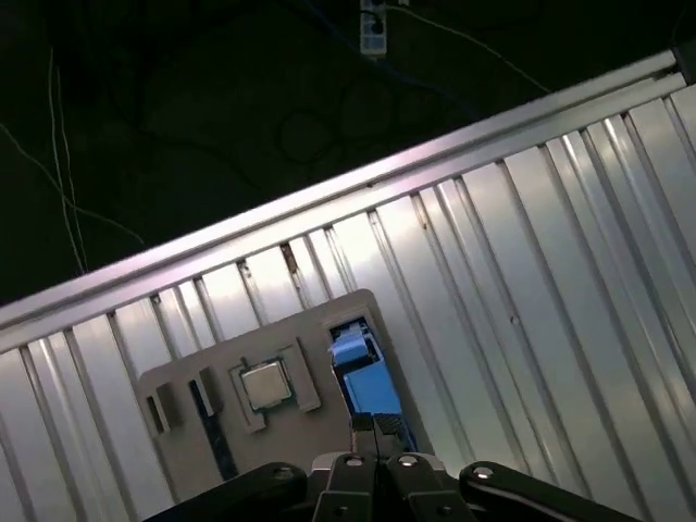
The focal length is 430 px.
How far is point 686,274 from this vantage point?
365 millimetres

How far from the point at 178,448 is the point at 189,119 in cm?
109.0

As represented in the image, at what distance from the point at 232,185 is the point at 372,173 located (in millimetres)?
924

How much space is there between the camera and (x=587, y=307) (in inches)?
14.37

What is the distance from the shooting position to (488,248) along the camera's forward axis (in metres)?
0.371

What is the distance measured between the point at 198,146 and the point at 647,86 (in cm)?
110.5

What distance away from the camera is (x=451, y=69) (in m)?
1.222

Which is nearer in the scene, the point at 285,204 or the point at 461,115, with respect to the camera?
the point at 285,204

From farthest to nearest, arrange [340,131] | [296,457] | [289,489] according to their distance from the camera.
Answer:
1. [340,131]
2. [296,457]
3. [289,489]

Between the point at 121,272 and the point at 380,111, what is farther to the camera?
the point at 380,111

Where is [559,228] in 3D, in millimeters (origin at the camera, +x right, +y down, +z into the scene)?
(184, -33, 369)

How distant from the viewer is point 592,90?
1.228 feet

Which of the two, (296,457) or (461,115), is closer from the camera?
(296,457)

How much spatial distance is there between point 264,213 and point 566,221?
0.260m

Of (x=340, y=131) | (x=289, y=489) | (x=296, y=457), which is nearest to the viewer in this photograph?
(x=289, y=489)

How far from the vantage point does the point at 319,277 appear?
36.8cm

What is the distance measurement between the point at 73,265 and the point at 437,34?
4.046 feet

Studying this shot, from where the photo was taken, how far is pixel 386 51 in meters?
1.225

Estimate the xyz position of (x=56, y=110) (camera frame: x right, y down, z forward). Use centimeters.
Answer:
(-84.3, -45.7, 123.8)

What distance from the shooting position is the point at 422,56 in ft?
4.015

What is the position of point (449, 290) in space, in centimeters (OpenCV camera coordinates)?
(8.8, 2.0, 36.8)

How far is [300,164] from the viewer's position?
1.214 metres

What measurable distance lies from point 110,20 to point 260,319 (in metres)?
1.321
